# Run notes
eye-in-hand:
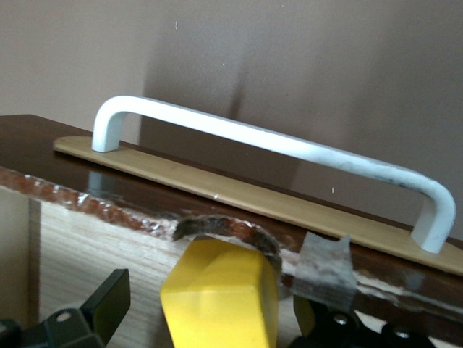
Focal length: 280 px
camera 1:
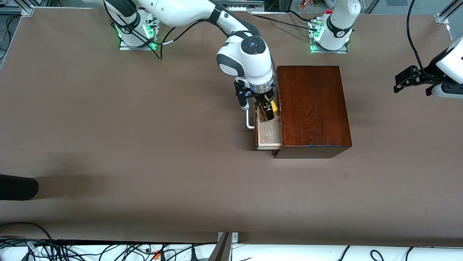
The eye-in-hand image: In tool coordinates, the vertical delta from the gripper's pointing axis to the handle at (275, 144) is 77 millimeters up.
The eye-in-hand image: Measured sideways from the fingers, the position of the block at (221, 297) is 5 millimeters right.
